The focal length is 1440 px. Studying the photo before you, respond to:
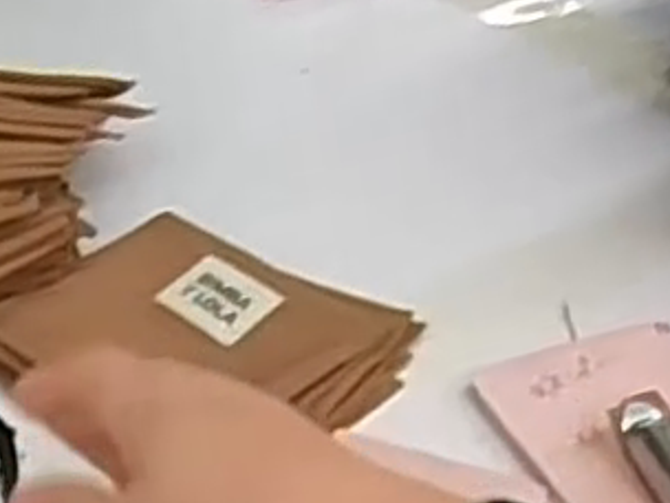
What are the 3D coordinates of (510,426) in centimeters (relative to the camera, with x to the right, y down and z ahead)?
(8.2, 8.2, 67.2)

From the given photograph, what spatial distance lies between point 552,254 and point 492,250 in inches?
1.27

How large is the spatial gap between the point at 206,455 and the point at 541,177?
53.2 cm

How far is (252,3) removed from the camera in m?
1.092

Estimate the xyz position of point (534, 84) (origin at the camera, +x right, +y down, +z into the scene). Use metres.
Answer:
(0.136, -0.113, 0.984)

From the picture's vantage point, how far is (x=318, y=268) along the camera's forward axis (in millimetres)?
789

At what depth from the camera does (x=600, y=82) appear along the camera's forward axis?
3.188 ft

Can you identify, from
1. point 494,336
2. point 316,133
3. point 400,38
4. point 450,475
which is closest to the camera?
point 450,475

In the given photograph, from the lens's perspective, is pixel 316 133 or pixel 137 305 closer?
pixel 137 305

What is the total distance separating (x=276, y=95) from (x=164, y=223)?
0.718 ft

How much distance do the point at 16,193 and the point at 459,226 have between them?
250 mm

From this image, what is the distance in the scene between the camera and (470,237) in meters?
0.806

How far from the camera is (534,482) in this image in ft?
2.112

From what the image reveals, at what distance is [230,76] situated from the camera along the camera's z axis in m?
1.013

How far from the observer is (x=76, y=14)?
3.504 ft

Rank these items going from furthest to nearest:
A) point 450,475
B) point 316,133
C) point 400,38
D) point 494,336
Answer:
point 400,38
point 316,133
point 494,336
point 450,475

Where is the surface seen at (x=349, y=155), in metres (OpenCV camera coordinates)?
(0.009, -0.061, 0.918)

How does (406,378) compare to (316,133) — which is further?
(316,133)

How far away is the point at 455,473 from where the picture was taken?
0.654 metres

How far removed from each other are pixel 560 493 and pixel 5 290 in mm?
303

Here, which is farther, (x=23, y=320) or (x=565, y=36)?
(x=565, y=36)

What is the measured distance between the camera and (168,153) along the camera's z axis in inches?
36.37

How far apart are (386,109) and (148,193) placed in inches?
7.06
